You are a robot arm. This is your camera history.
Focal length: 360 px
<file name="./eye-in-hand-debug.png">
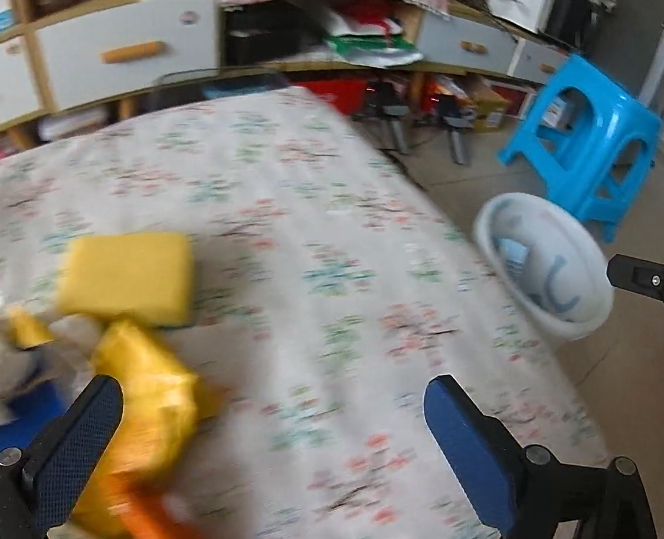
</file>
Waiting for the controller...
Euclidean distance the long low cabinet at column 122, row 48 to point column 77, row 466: 73.6 cm.
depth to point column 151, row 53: 55.5 cm.
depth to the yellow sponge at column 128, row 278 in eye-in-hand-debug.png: 18.9 cm.
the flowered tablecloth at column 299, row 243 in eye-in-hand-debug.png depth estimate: 26.5 cm.
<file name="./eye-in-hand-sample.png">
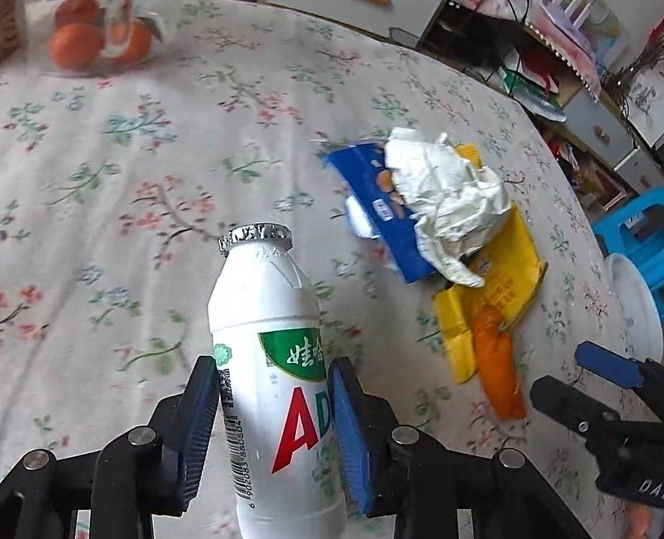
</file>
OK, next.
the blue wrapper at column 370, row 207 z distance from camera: 19.2 cm.
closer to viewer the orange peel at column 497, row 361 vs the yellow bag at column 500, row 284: The orange peel.
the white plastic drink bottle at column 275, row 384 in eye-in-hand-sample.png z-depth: 9.3 cm.
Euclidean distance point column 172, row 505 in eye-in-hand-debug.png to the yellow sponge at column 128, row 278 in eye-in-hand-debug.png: 13.3 cm.
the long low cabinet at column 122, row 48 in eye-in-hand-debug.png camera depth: 51.4 cm.
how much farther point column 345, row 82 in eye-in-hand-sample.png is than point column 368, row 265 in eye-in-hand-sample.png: 9.1 cm.
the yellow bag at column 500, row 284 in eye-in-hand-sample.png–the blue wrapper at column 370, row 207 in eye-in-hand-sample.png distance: 10.4 cm.
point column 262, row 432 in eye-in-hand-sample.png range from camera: 8.9 cm.
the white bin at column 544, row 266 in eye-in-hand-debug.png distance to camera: 42.8 cm.
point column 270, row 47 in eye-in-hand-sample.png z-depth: 26.9 cm.
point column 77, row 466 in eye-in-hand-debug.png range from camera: 6.4 cm.
